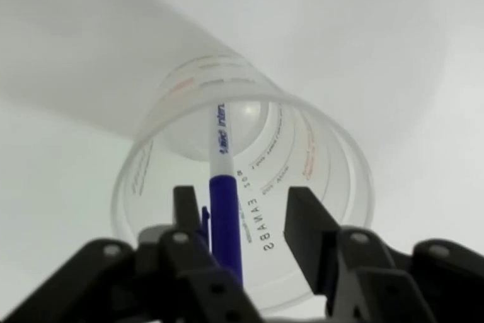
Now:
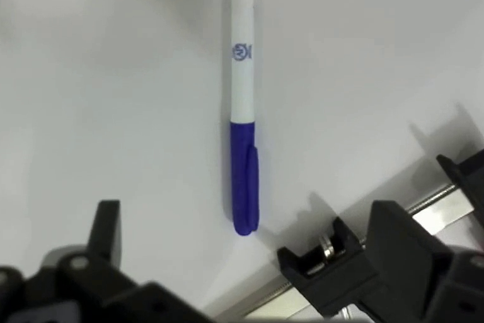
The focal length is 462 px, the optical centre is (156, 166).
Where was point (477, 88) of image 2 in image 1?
out of view
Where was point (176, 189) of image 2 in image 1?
hidden
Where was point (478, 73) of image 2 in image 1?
out of view
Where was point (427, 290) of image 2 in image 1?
on the gripper
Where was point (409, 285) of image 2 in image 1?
on the gripper
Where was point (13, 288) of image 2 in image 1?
on the gripper
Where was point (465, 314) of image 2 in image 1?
on the gripper
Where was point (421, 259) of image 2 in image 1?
on the gripper
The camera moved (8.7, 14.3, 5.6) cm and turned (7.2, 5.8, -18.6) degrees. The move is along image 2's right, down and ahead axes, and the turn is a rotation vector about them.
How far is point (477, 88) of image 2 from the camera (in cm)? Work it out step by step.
Match in image 1: out of view, so can't triangulate
Estimated depth ≈ 23.4 cm
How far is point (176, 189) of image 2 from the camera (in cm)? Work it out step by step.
Match in image 1: hidden, so can't triangulate
Estimated depth ≈ 26.1 cm
